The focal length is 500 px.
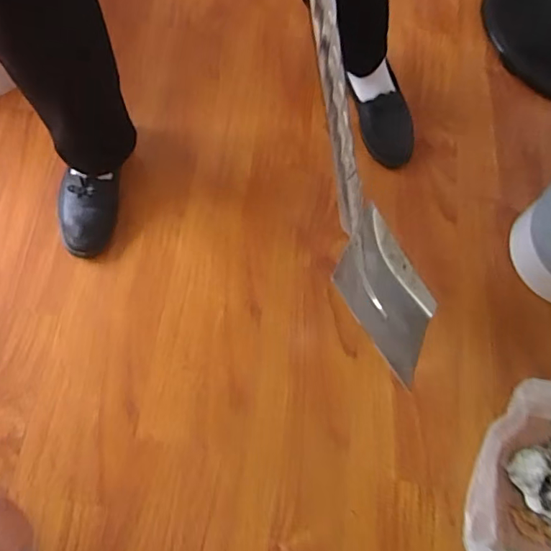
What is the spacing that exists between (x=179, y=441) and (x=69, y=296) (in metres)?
0.268

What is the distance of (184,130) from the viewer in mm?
842

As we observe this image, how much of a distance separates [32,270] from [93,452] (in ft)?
0.937

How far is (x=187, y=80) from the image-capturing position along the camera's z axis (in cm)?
86.8

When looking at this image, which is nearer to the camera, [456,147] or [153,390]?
[153,390]

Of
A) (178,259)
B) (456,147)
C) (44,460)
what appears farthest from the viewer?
(456,147)

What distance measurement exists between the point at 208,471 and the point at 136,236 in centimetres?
36.3

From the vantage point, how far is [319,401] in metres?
0.730

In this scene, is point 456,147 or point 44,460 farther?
point 456,147

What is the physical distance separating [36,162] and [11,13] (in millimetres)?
393

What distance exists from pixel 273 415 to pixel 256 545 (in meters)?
0.162

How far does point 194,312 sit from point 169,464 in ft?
0.694

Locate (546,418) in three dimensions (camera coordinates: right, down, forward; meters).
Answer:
(0.367, 0.193, 0.717)

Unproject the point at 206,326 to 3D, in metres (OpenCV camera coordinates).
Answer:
(-0.104, 0.076, 0.747)

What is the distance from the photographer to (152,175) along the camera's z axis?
812 millimetres

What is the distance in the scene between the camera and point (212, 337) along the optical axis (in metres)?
0.744

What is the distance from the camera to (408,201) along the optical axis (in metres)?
0.833

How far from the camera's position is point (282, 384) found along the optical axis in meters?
0.735

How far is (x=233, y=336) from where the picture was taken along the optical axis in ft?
2.450

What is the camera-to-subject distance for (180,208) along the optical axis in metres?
0.800

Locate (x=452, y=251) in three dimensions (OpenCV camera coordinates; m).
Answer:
(0.277, -0.039, 0.806)

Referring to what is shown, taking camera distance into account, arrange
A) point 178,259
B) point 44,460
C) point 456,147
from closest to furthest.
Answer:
point 44,460 → point 178,259 → point 456,147

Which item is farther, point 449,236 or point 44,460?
point 449,236
